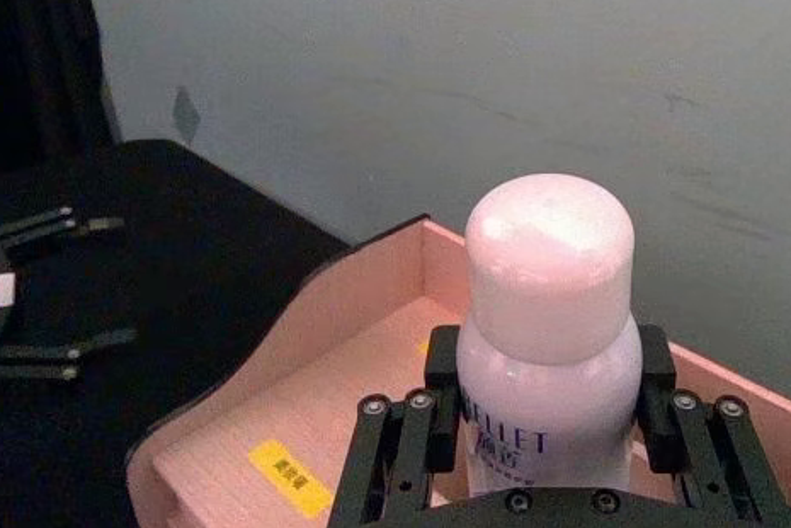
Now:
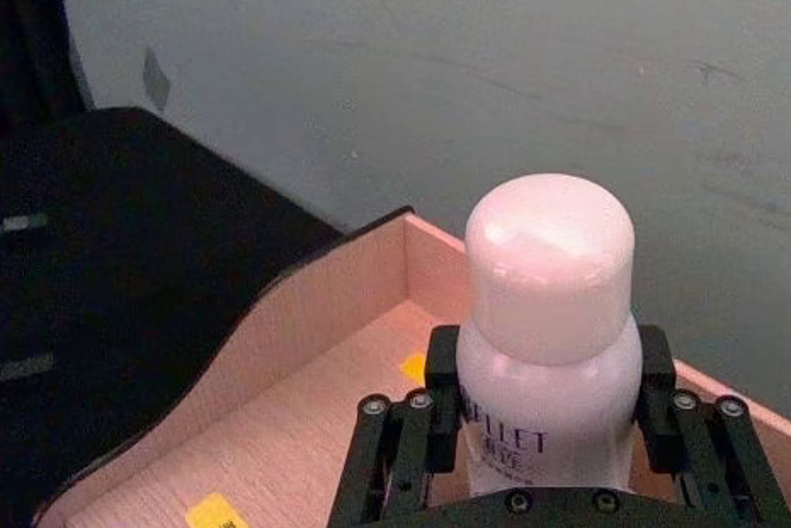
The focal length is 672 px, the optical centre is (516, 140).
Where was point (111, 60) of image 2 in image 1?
[142, 96]
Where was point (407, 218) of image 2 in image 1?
[424, 224]
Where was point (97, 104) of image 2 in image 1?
[126, 137]
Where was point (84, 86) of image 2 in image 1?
[113, 120]
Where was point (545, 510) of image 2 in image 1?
on the gripper
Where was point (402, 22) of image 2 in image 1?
[417, 62]
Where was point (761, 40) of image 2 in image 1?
[711, 75]
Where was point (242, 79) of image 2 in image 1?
[269, 112]
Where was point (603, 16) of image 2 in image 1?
[586, 56]
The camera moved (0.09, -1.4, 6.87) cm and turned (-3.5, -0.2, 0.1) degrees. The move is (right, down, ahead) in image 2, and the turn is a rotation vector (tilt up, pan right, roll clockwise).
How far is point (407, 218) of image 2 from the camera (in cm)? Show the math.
In image 1: (424, 224)
Lens distortion: small
With the camera's turn undone = (424, 224) rotated by (3.5, 0.2, -0.1) degrees = (427, 183)
Disparity in y = 183 − 218 = -35 px
Pixels from centre = 183 − 140 = 43 px
Depth = (focal length × move down − pixels from centre × move ahead) / disparity = (672 × (-1.4) − 43 × 6.87) / (-35) = (-940.8 − 295.41) / (-35) = -1236.21 / (-35) = 35.3 cm
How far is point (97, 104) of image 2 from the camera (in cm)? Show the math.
In image 1: (126, 137)
Lens distortion: small
With the camera's turn undone = (126, 137) rotated by (3.5, 0.2, -0.1) degrees = (128, 97)
Disparity in x = 128 − 97 = 31 px
Pixels from centre = 128 − 516 = -388 px
Depth = (focal length × move right − pixels from centre × move ahead) / disparity = (672 × 0.09 − (-388) × 6.87) / 31 = (60.48 − (-2665.56)) / 31 = 2726.04 / 31 = 87.9 cm
